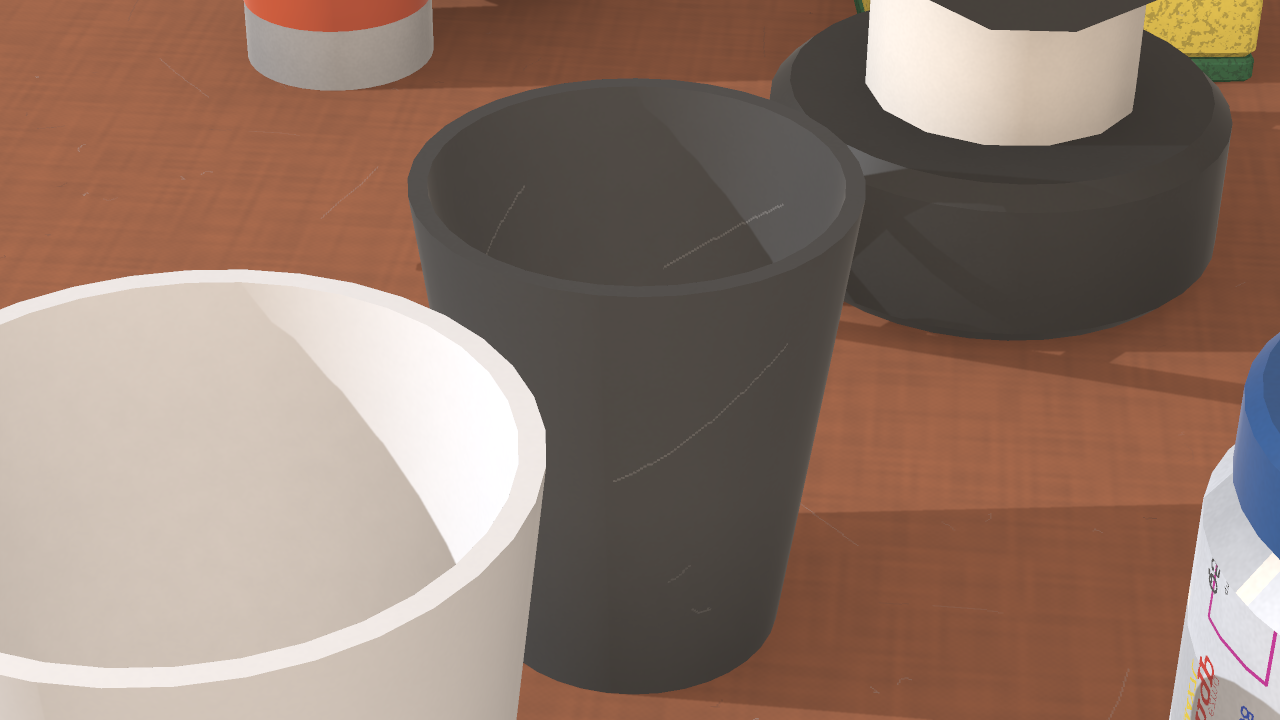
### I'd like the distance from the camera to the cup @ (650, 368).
372 mm

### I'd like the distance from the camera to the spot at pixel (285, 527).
322 mm

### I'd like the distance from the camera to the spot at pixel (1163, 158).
499 mm

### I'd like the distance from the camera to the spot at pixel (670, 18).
634 mm

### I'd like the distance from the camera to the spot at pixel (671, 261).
432 mm

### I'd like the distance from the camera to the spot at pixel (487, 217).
416 mm

